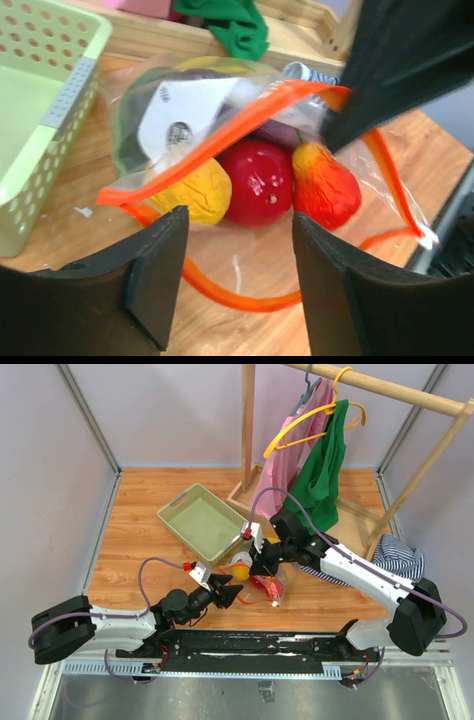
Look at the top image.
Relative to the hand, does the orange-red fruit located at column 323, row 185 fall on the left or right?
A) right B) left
A
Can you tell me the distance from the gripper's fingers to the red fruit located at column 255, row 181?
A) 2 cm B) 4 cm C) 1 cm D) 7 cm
D
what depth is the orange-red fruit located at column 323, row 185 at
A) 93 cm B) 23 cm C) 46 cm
B
